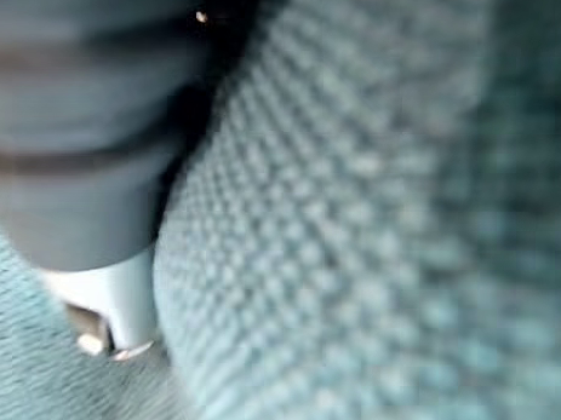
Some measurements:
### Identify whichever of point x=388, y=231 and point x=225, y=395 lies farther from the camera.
Point x=225, y=395 is the more distant one.

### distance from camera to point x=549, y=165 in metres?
It's 0.040 m away.

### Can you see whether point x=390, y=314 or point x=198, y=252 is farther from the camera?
The more distant is point x=198, y=252.

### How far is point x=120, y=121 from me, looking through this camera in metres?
That's 0.061 m.

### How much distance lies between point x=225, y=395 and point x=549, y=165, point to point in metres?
Estimated: 0.059 m.

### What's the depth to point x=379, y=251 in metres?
0.047 m from the camera.

